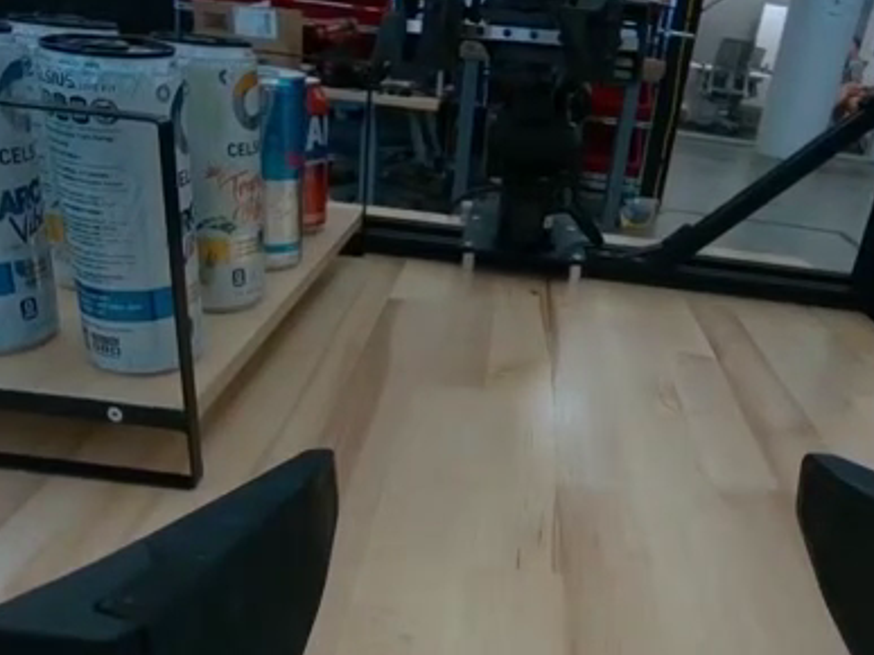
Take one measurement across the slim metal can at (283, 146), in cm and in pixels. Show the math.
Actual size ≈ 13.5 cm
Edge pixels: (281, 68), (287, 264)
Size in pixels = √((287 − 281)² + (264 − 68)²) = 196 px
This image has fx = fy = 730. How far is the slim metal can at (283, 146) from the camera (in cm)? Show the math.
Distance from the camera = focal length × actual size ÷ size in pixels = 730 × 13.5 ÷ 196 = 50.3 cm
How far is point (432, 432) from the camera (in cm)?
44.5
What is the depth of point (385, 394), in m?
0.479
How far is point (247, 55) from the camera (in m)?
0.404
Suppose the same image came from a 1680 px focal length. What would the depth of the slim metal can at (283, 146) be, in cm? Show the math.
Distance from the camera = focal length × actual size ÷ size in pixels = 1680 × 13.5 ÷ 196 = 115.7 cm
